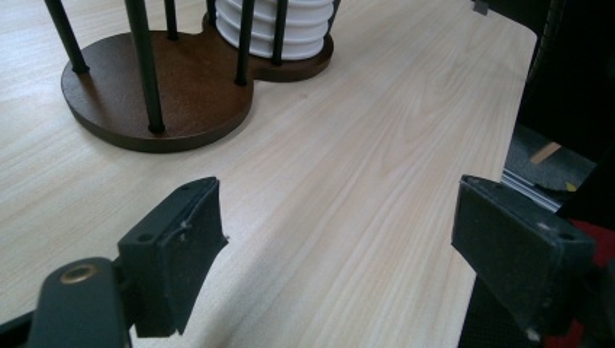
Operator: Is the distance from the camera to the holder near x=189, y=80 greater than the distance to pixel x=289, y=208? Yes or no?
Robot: Yes.
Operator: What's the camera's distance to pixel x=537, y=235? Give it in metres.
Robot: 0.063 m.
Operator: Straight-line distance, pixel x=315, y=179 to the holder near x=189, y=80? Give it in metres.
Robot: 0.100 m.
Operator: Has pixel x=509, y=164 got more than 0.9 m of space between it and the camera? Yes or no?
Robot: Yes.
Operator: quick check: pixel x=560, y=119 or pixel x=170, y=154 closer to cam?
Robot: Pixel x=170, y=154.
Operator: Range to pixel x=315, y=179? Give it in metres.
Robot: 0.187 m.
